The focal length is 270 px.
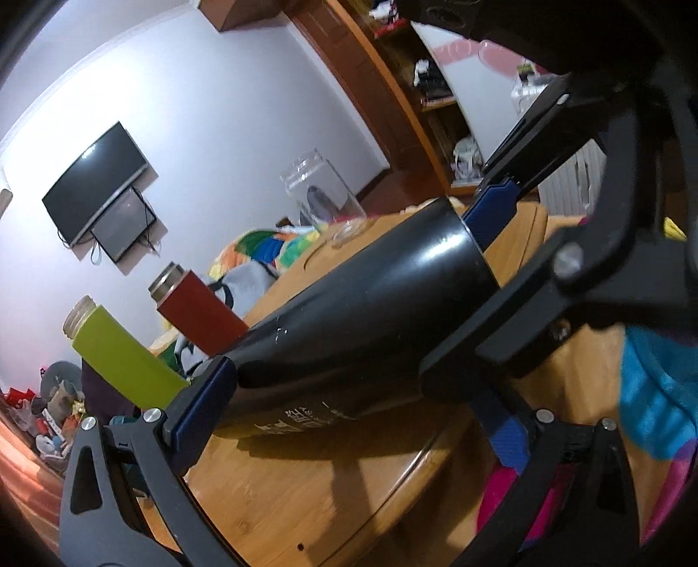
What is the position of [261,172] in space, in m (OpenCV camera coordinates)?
(-0.646, -0.805, 1.778)

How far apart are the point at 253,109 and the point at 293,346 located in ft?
7.111

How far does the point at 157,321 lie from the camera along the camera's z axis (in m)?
1.425

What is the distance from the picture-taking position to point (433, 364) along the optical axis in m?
0.060

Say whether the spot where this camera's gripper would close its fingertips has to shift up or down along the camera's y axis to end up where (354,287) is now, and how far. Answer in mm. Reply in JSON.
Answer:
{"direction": "up", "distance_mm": 33}

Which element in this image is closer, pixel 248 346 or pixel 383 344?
pixel 383 344

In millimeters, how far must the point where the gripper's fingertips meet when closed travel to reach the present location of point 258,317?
232

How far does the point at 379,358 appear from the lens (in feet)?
0.272

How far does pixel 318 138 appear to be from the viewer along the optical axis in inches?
79.94

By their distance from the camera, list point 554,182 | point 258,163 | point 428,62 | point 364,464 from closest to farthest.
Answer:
1. point 364,464
2. point 554,182
3. point 428,62
4. point 258,163

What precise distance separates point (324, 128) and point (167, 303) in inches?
89.40

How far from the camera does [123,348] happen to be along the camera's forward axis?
195 mm

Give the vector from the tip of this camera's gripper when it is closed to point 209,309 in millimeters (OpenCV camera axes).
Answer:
(-148, -6, 124)

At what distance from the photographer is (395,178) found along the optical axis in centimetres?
240.8

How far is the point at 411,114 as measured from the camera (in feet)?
4.037

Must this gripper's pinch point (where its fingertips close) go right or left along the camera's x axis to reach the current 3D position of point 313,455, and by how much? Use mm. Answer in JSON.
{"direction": "left", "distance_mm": 21}

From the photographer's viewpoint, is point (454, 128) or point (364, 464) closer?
point (364, 464)

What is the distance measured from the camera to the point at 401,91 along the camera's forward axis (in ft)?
3.752

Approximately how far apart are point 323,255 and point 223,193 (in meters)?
1.619

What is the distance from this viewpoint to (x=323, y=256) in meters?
0.358

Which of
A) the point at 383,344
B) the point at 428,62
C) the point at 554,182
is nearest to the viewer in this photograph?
the point at 383,344

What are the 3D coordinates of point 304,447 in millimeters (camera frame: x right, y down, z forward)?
(-28, 100, 139)

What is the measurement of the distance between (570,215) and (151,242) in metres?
2.145

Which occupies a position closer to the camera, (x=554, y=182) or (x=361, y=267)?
(x=361, y=267)

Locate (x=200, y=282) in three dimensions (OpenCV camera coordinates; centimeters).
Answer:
(-16.2, 0.1, 26.0)

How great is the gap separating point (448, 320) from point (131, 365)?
0.289m

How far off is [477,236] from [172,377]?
0.308 m
